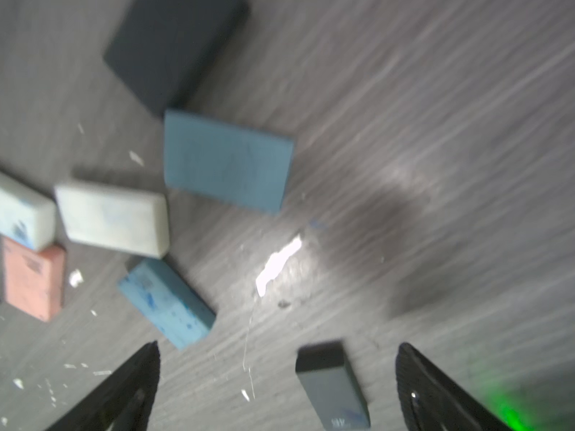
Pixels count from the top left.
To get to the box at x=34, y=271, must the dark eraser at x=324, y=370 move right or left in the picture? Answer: left
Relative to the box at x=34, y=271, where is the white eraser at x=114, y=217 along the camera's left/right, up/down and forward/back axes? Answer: 0.06 meters to the right; 0.03 meters up; 0.02 meters back
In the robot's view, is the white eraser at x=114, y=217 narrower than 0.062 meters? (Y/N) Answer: Y
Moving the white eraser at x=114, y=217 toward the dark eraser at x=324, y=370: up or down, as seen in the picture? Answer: down
